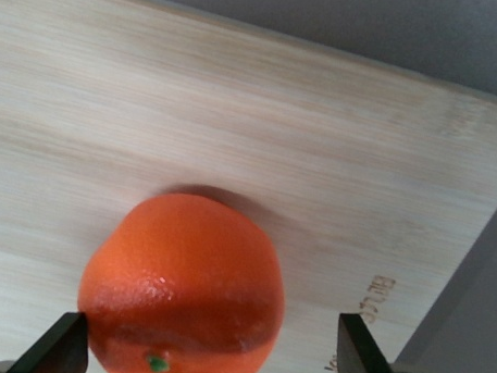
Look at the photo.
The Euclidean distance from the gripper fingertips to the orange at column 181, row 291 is 4 cm.
